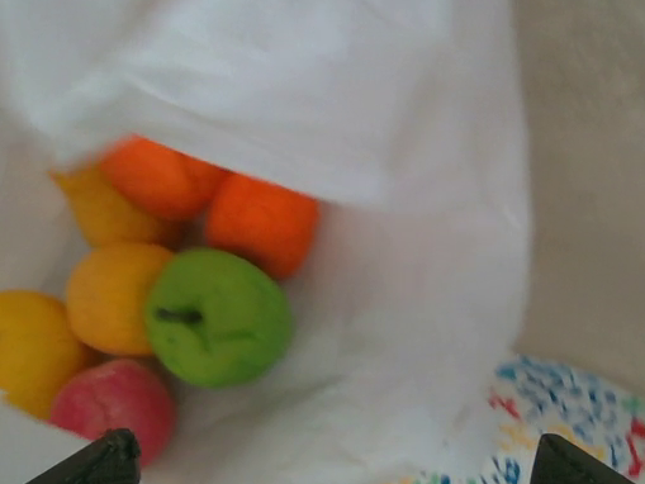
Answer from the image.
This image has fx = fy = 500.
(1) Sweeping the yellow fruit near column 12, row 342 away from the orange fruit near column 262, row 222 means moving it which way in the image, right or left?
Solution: Left
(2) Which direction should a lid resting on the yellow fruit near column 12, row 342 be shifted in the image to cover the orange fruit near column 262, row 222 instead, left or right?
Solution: Right
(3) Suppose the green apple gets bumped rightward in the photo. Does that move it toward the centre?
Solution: Yes
